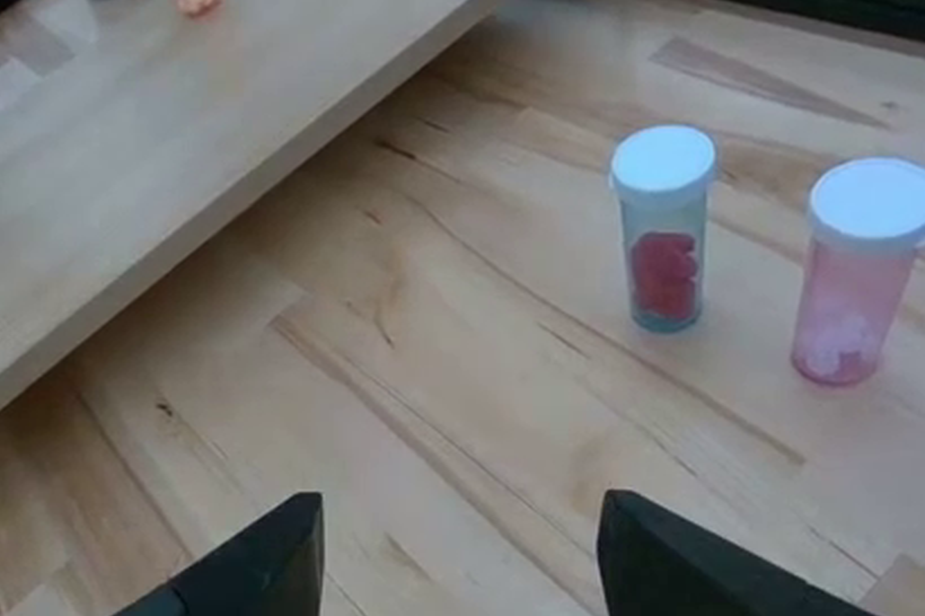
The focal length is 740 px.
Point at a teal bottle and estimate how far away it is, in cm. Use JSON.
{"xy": [666, 226], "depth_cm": 20.2}
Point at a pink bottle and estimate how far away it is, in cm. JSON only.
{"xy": [862, 271], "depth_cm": 17.5}
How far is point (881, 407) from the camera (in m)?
0.207
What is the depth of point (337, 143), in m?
0.355
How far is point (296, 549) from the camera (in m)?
0.086
